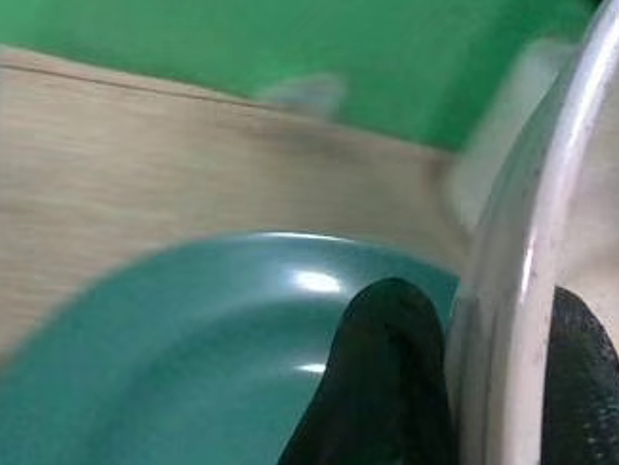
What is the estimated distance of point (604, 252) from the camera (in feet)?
0.44

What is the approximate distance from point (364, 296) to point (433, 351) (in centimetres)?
1.2

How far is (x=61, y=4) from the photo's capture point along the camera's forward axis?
34.7 centimetres

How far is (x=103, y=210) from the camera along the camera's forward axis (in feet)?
0.99

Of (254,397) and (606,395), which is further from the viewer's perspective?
(254,397)

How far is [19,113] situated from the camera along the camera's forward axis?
1.068 ft

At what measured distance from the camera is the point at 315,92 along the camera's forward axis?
1.289 feet

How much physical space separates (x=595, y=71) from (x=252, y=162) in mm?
302

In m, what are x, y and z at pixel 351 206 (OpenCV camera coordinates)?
(0.021, -0.012, 0.368)

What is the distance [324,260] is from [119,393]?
8.9 cm

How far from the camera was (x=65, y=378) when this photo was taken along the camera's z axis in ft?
0.68

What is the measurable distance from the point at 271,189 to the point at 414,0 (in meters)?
0.12

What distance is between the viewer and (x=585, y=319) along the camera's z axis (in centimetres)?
7.3

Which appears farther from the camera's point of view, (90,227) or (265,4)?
(265,4)

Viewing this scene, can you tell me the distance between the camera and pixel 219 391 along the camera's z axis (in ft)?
0.79

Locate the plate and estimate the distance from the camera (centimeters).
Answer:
(136,427), 21.9 centimeters

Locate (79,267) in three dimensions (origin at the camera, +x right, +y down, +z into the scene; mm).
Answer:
(-78, 12, 274)

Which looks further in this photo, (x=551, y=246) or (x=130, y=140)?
(x=130, y=140)
